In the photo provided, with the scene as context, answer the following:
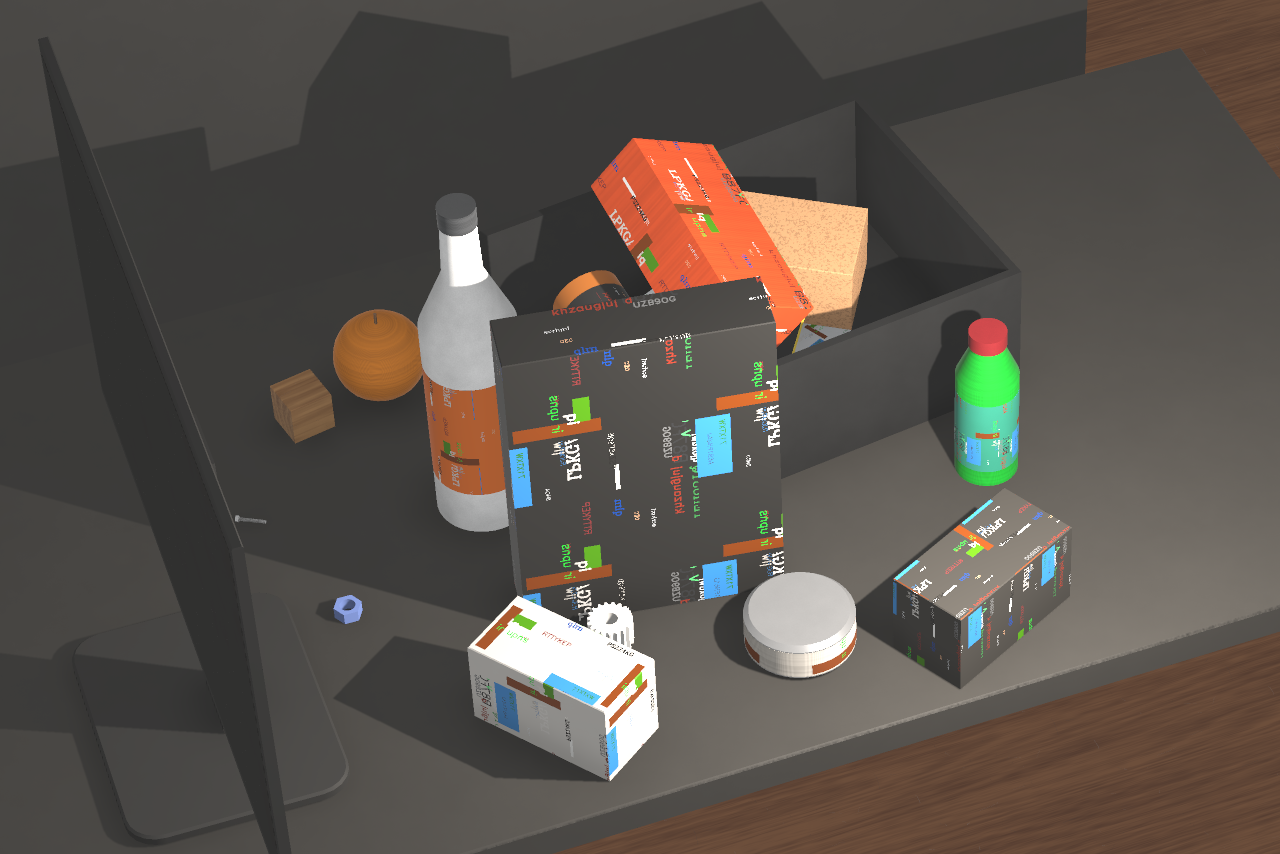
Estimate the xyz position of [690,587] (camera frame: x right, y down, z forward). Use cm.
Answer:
(3.9, 12.2, 323.1)

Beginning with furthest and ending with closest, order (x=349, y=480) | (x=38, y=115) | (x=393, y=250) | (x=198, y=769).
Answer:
1. (x=393, y=250)
2. (x=38, y=115)
3. (x=349, y=480)
4. (x=198, y=769)

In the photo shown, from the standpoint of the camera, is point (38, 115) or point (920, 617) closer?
point (920, 617)

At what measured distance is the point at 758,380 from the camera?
10.169 ft

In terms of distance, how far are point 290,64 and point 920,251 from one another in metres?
0.59

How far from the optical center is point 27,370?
3.47 metres

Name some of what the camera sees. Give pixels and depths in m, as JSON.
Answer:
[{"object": "cube", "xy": [302, 406], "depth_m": 3.371}, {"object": "box", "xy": [563, 687], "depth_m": 3.080}]

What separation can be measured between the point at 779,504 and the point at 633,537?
11.3cm

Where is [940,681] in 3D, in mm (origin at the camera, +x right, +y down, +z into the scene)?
(225, 190, 3170)

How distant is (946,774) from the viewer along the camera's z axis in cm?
391.1

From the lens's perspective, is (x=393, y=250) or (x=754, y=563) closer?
(x=754, y=563)

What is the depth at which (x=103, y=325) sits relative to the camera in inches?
123.72

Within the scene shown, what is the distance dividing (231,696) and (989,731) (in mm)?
1201

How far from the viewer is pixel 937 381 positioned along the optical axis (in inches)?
132.03

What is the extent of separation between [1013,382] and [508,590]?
420 mm

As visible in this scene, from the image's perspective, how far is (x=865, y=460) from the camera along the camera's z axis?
3347 mm

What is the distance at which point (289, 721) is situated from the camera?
10.359 ft

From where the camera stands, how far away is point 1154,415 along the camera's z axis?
132.65 inches
